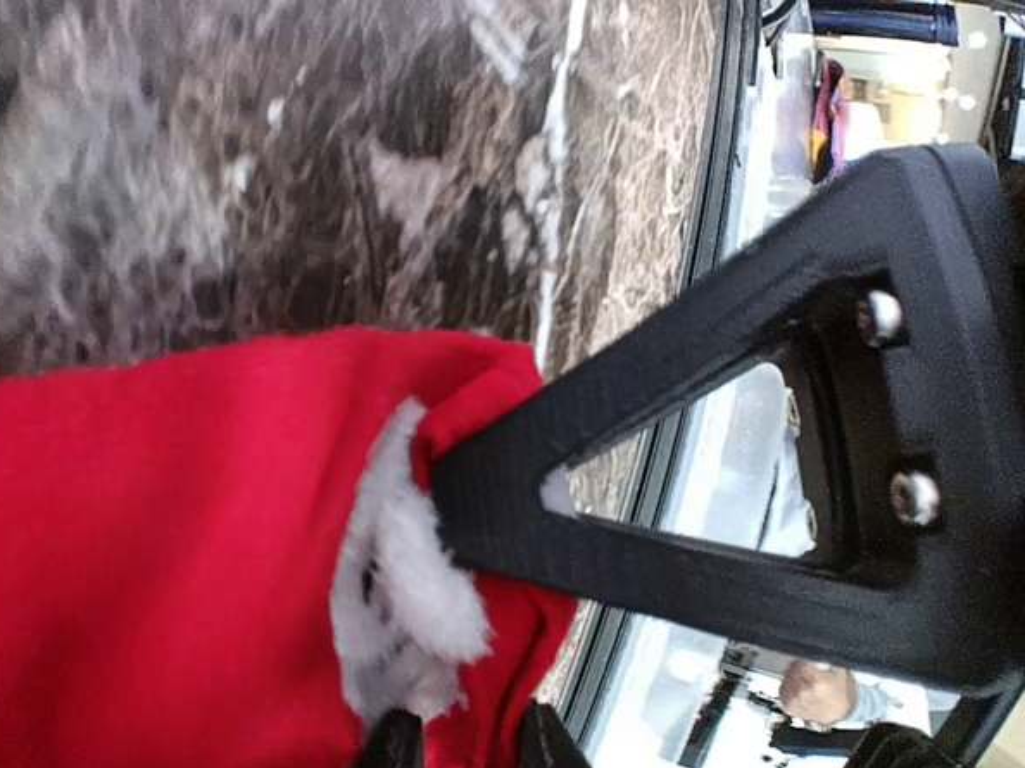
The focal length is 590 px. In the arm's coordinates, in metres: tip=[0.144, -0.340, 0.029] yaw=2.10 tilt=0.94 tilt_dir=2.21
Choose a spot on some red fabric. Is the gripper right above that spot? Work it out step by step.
Red fabric: pixel (133, 527)
Going straight down, the gripper lands at: (401, 688)
Offset right in the picture ≈ -0.040 m
Offset up in the picture ≈ 0.053 m
Picture right, in the arm's axes = (cos(yaw), sin(yaw)) = (cos(2.10), sin(2.10)) = (-0.505, 0.863)
Picture up, in the arm's axes = (-sin(yaw), cos(yaw)) = (-0.863, -0.505)
Move = offset right × picture right + offset up × picture up = -0.040 × (-0.505, 0.863) + 0.053 × (-0.863, -0.505) = (-0.026, -0.061) m
Goal = tip + move = (0.144, -0.340) + (-0.026, -0.061) = (0.118, -0.401) m
Length of the move = √((-0.026)² + (-0.061)²) = 0.066 m
Lined up (within 0.02 m)? 0.066 ≥ 0.02, so no
